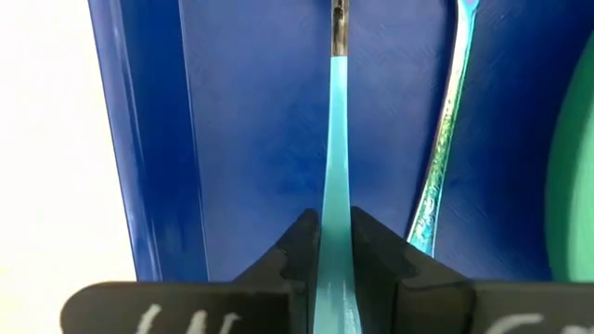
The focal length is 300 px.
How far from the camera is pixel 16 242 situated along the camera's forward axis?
0.439 ft

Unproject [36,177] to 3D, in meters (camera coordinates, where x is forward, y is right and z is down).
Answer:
(0.127, -0.112, 0.004)

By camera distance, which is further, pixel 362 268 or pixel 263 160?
pixel 263 160

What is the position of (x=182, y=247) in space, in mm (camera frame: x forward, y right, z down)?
(120, -46, 32)

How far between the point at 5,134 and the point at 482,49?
0.191m

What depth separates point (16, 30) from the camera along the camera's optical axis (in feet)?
0.373

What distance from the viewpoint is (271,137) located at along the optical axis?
120mm

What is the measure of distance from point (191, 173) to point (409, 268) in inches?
3.64

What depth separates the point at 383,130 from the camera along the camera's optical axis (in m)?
0.119

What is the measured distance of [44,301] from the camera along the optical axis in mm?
140

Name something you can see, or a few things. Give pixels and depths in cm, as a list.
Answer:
- tray floor [251,139]: 12.1 cm
- fork [444,139]: 11.6 cm

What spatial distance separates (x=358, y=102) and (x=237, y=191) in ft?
0.201

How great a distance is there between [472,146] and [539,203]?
0.037 meters

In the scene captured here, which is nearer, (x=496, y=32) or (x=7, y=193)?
(x=496, y=32)

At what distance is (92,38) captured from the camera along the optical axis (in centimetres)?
11.4

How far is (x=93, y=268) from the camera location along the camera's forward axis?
136 mm

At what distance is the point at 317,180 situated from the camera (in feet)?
0.402
